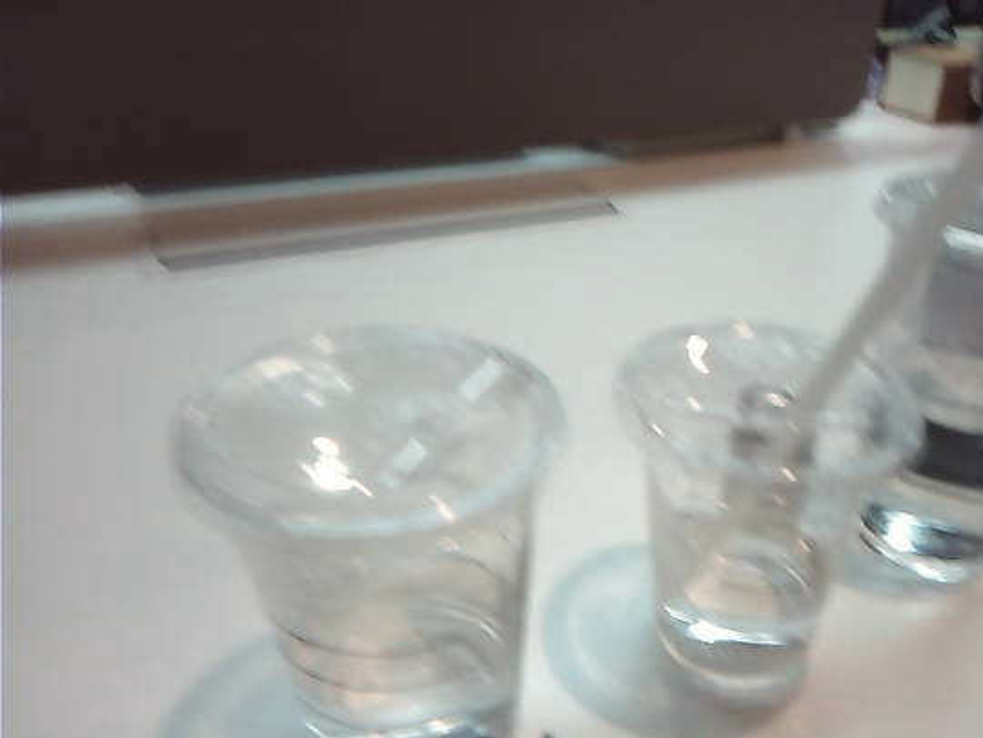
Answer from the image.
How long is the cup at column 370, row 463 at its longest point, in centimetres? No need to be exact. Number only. 13
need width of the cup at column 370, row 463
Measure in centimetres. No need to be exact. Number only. 8
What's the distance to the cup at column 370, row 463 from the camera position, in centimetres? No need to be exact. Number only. 20
